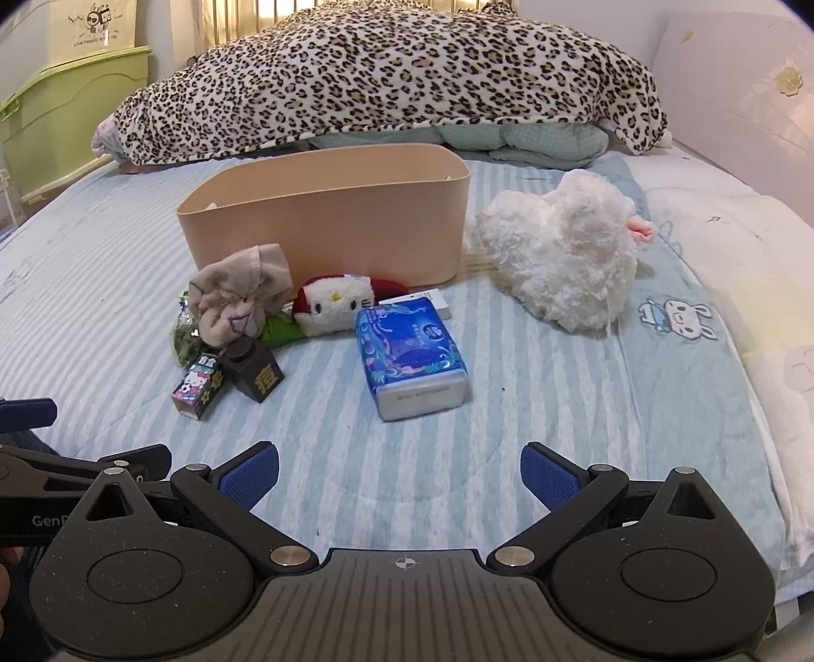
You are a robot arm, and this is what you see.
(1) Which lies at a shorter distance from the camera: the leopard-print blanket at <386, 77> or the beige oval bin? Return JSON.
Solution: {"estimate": "beige oval bin"}
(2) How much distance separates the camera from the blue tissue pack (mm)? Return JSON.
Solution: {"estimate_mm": 274}
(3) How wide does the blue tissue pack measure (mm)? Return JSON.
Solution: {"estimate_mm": 70}
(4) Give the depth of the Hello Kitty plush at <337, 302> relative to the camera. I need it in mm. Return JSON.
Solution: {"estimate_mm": 317}
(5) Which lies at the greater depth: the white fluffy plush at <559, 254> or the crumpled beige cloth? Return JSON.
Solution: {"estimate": "white fluffy plush"}
